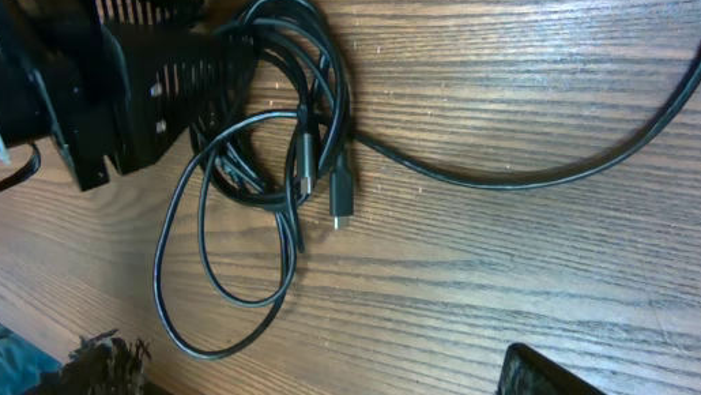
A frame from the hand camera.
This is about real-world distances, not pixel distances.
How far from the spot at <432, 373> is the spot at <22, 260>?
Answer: Best guess: 20.2 inches.
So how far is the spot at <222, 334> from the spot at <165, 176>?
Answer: approx 5.1 inches
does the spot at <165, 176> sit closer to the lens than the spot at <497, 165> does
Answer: No.
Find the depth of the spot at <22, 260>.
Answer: Looks like 20.0 inches.
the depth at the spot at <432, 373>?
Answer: 9.7 inches.
